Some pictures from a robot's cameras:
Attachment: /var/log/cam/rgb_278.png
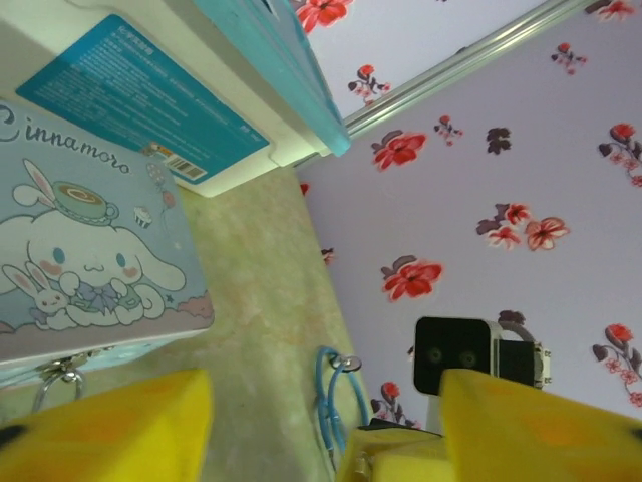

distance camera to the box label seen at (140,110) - 0.314 m
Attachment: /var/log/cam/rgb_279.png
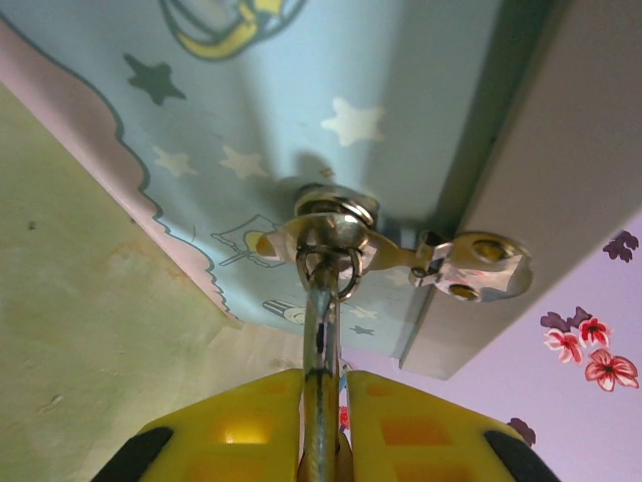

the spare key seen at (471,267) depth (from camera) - 0.061 m
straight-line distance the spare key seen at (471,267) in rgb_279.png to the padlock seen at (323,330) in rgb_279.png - 0.026 m
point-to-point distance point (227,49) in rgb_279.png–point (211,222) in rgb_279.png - 0.038 m
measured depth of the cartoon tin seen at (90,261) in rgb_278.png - 0.198 m
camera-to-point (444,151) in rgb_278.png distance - 0.788 m
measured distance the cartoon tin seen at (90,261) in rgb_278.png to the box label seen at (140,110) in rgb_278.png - 0.166 m
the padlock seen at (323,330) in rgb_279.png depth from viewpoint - 0.067 m
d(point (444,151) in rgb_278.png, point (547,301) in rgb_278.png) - 0.338 m
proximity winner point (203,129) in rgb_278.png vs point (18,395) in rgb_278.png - point (18,395) in rgb_278.png
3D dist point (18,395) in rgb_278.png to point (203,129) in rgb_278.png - 0.238 m
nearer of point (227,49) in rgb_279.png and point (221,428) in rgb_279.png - point (227,49) in rgb_279.png
